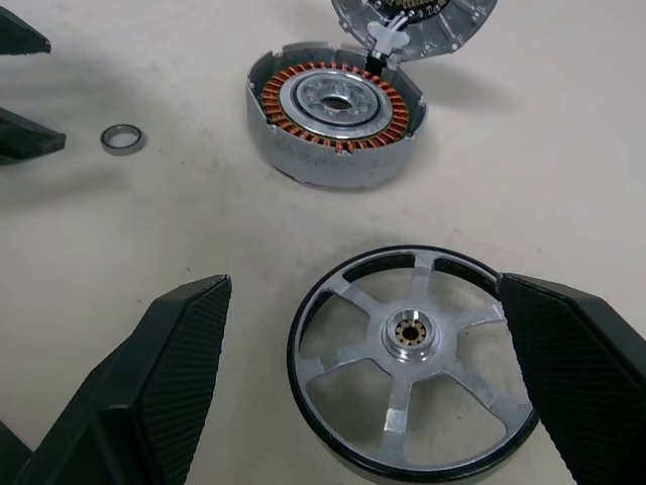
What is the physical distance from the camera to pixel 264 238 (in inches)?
7.14

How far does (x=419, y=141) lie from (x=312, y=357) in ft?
0.48

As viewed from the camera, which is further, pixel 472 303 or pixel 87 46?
pixel 87 46

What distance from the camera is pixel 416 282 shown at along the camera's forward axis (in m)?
0.16

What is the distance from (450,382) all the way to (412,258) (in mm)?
51

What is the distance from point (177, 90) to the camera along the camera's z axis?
0.761 feet

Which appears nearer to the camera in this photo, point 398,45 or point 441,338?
point 441,338

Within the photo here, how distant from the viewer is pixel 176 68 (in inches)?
9.60

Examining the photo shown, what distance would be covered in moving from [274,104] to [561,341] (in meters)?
0.17

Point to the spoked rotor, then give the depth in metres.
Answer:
[411, 360], 0.142 metres

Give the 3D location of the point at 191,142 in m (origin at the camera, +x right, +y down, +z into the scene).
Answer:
(-0.067, -0.053, 0.209)

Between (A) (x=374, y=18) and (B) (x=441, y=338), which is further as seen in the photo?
(A) (x=374, y=18)

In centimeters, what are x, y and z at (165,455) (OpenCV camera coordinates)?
(-2.5, 3.4, 6.4)

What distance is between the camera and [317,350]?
0.493 ft

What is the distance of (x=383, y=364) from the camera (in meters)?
0.14

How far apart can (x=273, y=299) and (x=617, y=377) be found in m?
0.12

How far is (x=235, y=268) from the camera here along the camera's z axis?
171 mm

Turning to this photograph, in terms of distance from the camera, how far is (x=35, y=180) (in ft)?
0.59
